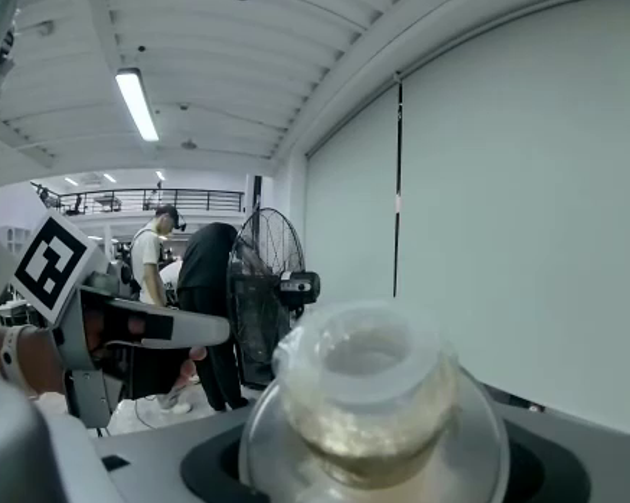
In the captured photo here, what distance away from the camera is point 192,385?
189.4cm

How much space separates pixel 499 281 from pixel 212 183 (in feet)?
25.331

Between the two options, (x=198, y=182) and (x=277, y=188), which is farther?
(x=198, y=182)

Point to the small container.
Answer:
(371, 428)

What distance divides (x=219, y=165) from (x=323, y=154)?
1.958 metres

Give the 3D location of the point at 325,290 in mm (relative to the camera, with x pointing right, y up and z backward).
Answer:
(99, -405, -2286)

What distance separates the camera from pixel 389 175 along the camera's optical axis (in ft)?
4.724

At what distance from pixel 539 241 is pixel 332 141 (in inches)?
86.39

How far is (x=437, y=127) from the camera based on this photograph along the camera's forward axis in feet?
3.531

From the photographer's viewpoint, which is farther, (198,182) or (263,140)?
(198,182)

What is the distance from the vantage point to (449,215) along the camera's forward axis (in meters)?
0.984

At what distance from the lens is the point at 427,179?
3.725ft

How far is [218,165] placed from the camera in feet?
11.681

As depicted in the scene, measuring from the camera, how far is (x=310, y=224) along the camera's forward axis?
107.90 inches

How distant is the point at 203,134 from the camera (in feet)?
9.607

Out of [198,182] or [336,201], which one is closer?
[336,201]

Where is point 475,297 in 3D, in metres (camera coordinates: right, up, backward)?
(0.726, -0.191, -0.807)

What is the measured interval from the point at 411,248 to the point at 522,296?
68.3 centimetres
